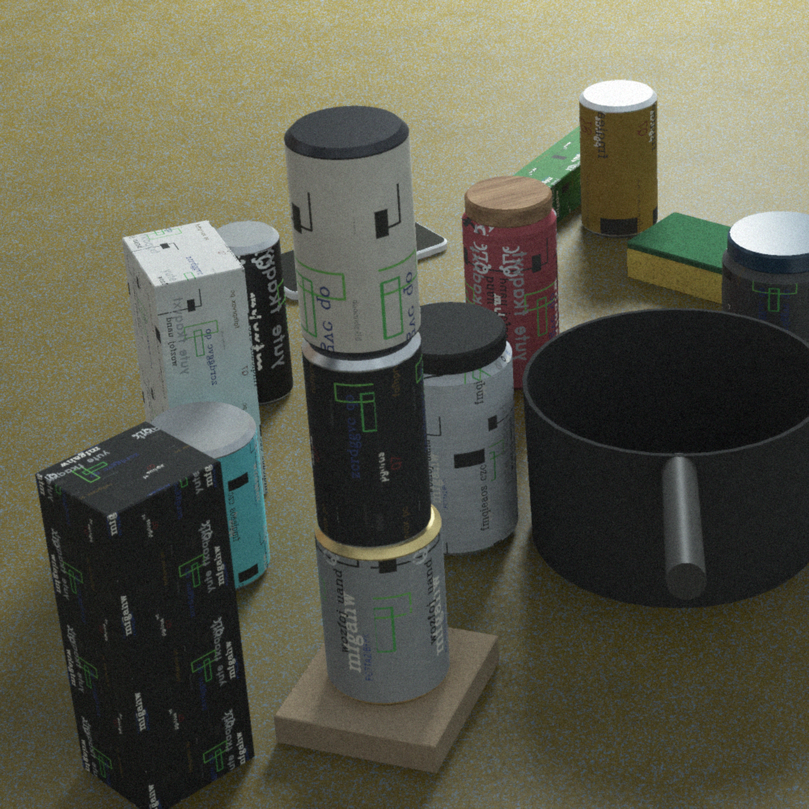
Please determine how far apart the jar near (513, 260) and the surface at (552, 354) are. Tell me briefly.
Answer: Around 0.14 m, point to point.
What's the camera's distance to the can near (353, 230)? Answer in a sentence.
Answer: It's roughly 1.13 m from the lens.
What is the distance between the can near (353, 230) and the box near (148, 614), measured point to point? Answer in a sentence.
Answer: It's about 0.24 m.
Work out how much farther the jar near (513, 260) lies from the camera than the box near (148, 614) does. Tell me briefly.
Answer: Close to 0.41 m.
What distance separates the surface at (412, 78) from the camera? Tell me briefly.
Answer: Maybe 2.24 m.
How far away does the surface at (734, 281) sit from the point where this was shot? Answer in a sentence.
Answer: Its depth is about 1.55 m.
